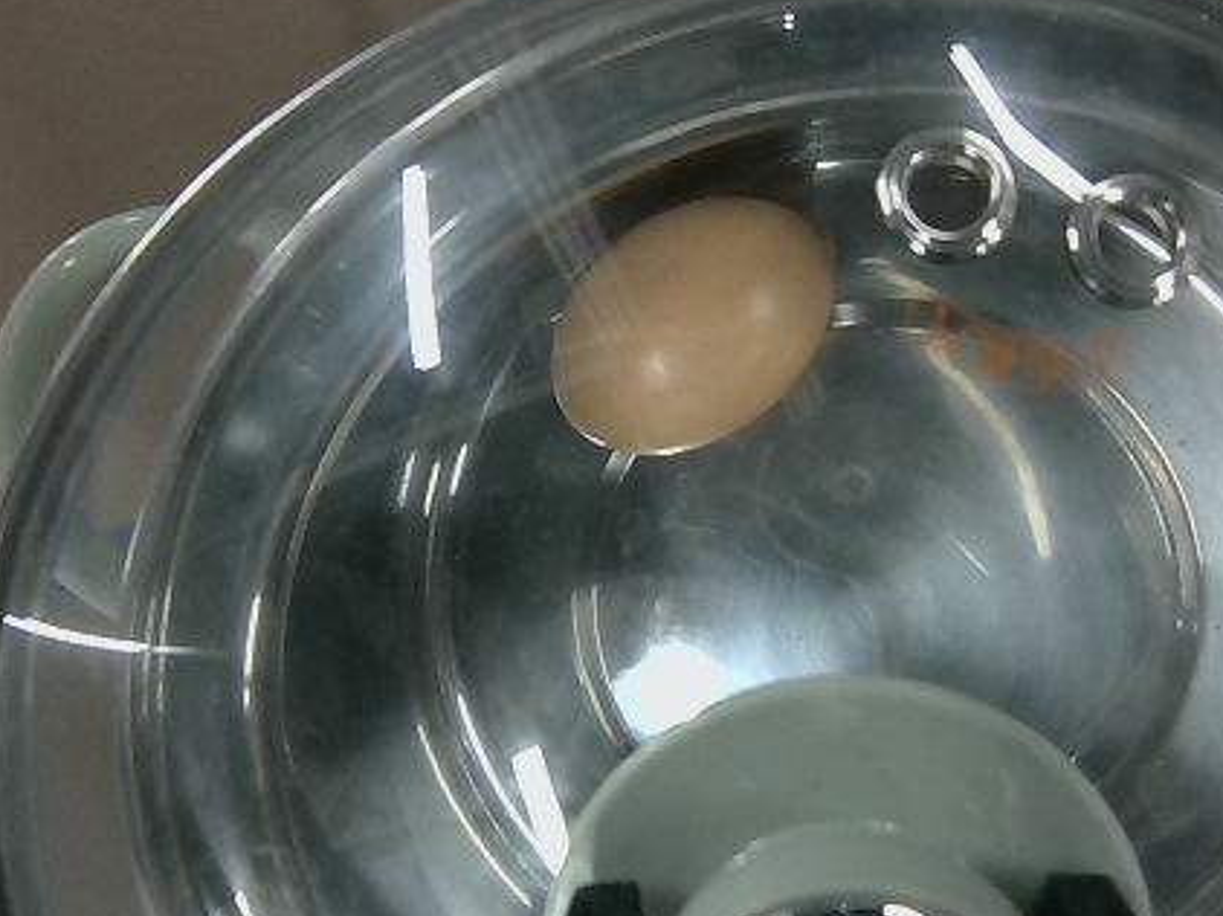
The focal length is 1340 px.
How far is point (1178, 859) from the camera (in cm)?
27.6
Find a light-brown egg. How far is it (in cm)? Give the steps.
Location: (691, 329)
Opposite edges: (585, 434), (802, 217)
Apparent span = √((802 - 585)² + (434 - 217)²) = 307 px
Real span ≈ 6.1 cm
Depth = focal length · real span / apparent span = 1340 · 6.1 / 307 = 26.6 cm
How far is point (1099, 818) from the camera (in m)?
0.160
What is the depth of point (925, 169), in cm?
22.4
